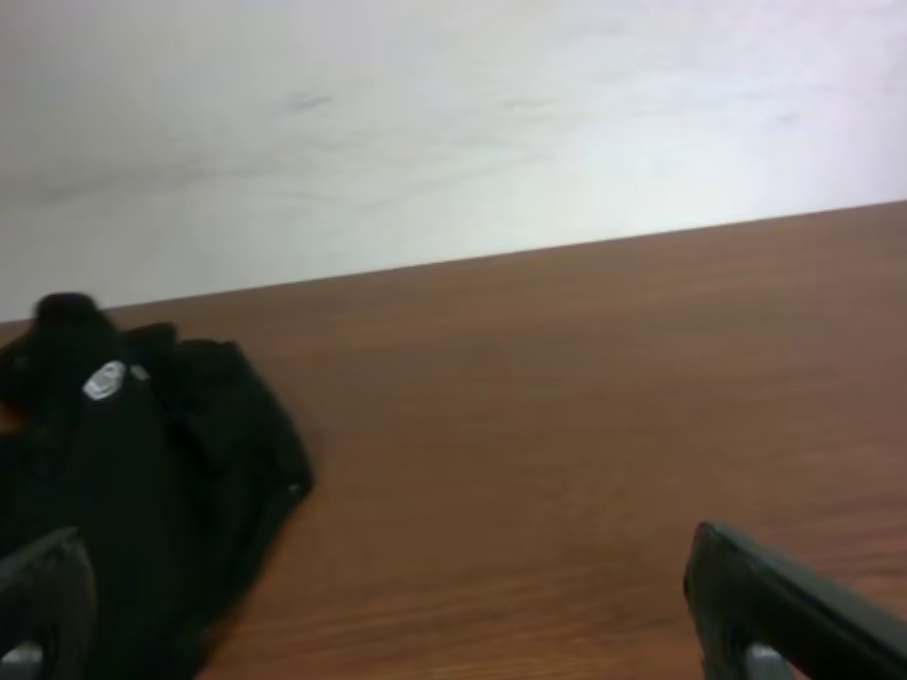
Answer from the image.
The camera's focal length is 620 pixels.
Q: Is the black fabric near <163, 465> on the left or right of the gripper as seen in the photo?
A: Left.
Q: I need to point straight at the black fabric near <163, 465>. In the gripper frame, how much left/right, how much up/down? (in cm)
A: 12.2 centimeters left; 13.0 centimeters down.
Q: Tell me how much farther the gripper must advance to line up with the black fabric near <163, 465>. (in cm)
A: About 19.2 centimeters.
